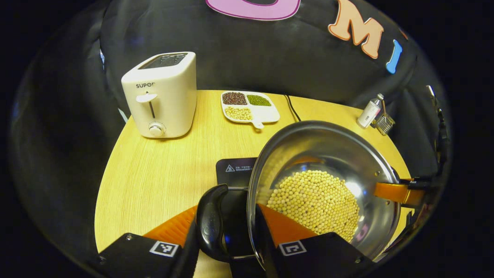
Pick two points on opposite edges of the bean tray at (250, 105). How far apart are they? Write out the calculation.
True size: about 16.0 cm
Edges: (222, 106), (279, 113)
Apparent size = sqrt((279 - 222)^2 + (113 - 106)^2) = 57 px
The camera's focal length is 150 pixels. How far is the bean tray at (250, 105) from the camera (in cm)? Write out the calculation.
Distance = focal length * true size / apparent size = 150 * 16.0 / 57 = 42.1 cm
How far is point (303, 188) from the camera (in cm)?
19.2
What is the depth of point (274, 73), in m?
0.433
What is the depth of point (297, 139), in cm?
18.7
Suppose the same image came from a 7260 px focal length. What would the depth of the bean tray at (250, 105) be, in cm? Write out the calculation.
Distance = focal length * true size / apparent size = 7260 * 16.0 / 57 = 2037.9 cm
